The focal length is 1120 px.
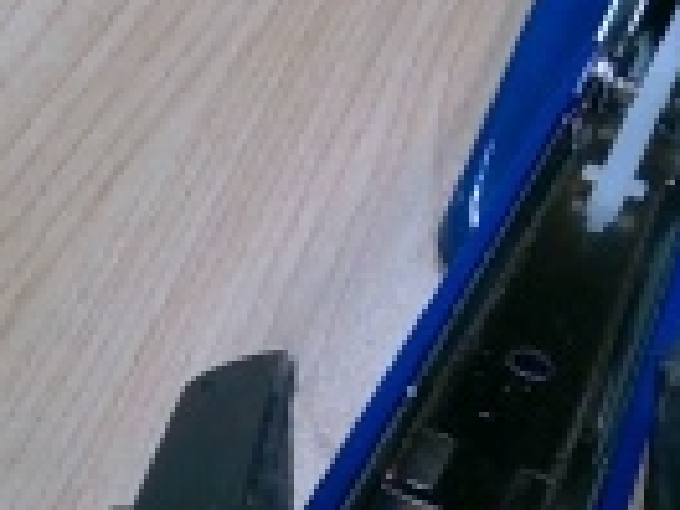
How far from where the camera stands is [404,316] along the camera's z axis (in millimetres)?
181

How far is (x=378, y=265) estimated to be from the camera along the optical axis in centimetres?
18.7

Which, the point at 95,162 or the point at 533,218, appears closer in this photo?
the point at 533,218

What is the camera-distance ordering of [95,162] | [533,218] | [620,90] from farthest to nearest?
1. [95,162]
2. [620,90]
3. [533,218]

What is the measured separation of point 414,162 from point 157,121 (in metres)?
0.046

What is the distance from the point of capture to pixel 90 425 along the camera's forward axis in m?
0.172

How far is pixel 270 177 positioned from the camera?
0.196 m

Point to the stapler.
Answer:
(605,280)

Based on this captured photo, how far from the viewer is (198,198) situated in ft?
0.636

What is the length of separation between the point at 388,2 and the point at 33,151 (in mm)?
71

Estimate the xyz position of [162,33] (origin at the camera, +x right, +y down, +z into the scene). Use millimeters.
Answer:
(-33, -40, 214)

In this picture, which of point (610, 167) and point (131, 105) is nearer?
point (610, 167)

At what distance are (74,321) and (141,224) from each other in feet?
0.069

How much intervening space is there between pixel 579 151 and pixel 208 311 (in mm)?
64

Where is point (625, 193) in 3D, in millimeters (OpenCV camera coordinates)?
(38, -8, 150)

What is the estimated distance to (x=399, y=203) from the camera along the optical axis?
0.193m

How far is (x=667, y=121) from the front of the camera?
16.3 centimetres

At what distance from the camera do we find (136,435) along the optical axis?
17.1 cm
